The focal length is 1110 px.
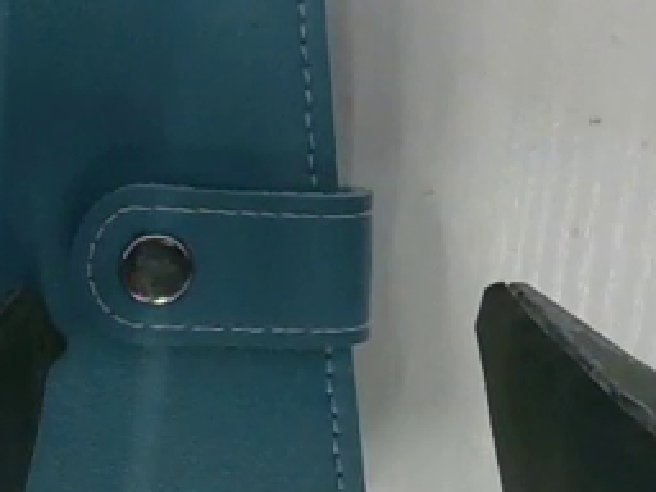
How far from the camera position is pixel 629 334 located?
185mm

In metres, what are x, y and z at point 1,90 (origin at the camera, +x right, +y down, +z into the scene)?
(-0.043, -0.020, 0.142)

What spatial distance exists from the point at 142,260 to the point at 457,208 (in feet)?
0.174

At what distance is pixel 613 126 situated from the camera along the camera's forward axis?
0.176m

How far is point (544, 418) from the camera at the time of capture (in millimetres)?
119

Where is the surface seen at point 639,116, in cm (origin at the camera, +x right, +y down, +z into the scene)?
(4.9, -2.1, 17.6)

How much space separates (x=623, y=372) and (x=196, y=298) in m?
0.059

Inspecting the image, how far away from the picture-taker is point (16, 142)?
5.64 inches

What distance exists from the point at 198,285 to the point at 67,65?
0.034m

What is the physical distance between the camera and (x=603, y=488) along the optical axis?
9.9cm

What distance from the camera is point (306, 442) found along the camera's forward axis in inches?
6.34

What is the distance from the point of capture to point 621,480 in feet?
0.310

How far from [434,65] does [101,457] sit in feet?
0.247

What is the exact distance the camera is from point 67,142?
14.4 cm

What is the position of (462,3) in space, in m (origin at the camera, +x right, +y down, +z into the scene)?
(0.020, -0.037, 0.166)

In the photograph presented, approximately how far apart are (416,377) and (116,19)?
0.247 feet

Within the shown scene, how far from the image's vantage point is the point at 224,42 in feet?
0.476
